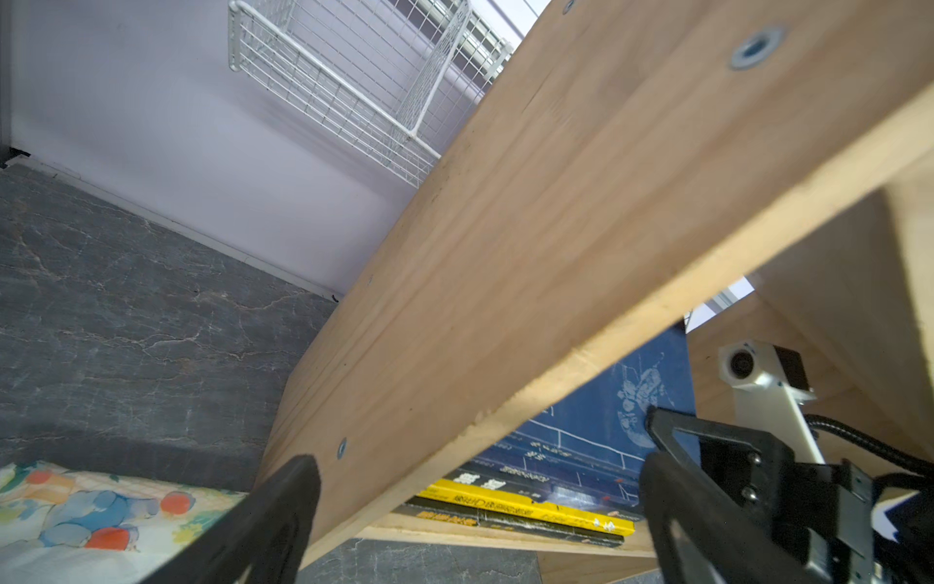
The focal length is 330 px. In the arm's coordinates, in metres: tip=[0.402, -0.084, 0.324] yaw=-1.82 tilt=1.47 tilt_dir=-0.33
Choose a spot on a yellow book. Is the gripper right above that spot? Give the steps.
Yellow book: at (526, 502)
Where the gripper would land: below the picture
Gap right in the picture: about 0.096 m
Gap up in the picture: about 0.045 m
Picture right, in the arm's axes = (cos(yaw), sin(yaw)) = (cos(-1.82), sin(-1.82)) = (-0.247, -0.969)
Picture up, in the arm's axes = (-sin(yaw), cos(yaw)) = (0.969, -0.247)
Move = gap right * picture right + gap up * picture up = 0.096 * (-0.247, -0.969) + 0.045 * (0.969, -0.247) = (0.020, -0.104) m
New position = tip + move = (0.402, -0.084) + (0.020, -0.104) = (0.422, -0.188) m
Length of the move = sqrt(0.020^2 + (-0.104)^2) = 0.106 m
Lined up (within 0.02 m)? 0.106 >= 0.02, so no
